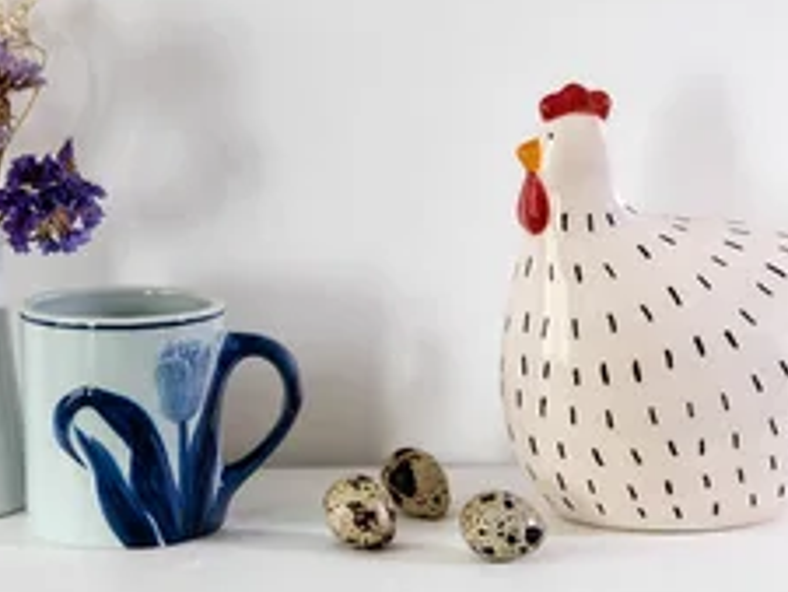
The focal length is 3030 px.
- the blue and white mug near (x=134, y=415) width (real) (cm): 9.6
- the mug handle width (real) (cm): 3.3
- depth to the white chicken figurine near (x=663, y=348) (cm): 110.5
- distance camera to the mug handle (cm): 115.9
